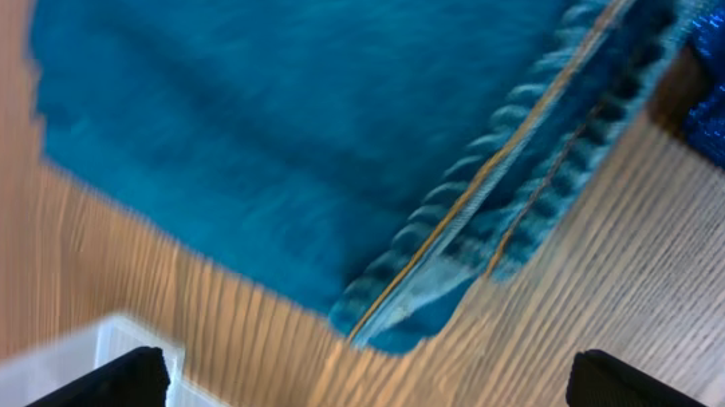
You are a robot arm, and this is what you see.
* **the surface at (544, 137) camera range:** 14.6 cm
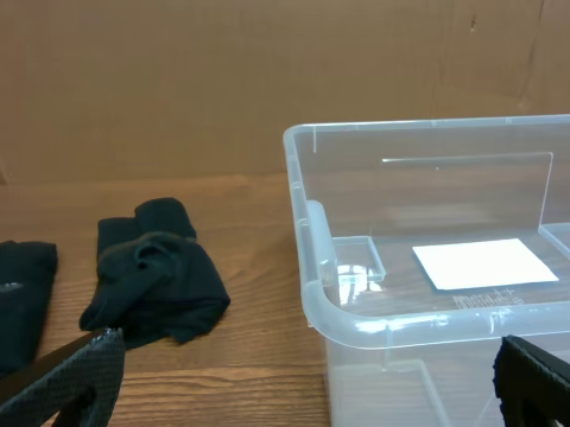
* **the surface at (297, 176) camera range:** 28.5 cm
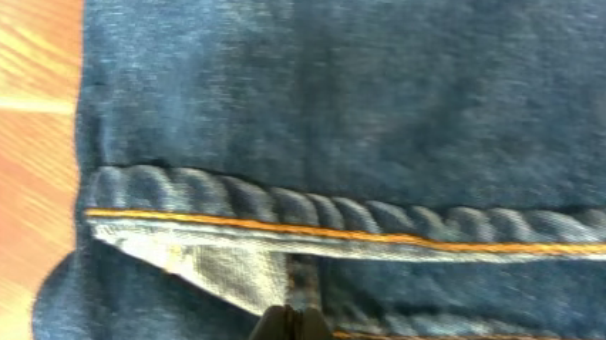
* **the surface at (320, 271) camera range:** 22.3 cm
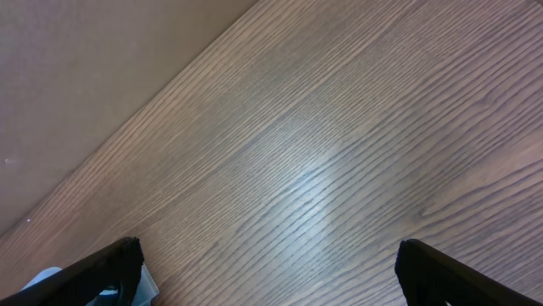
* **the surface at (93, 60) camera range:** 35.5 cm
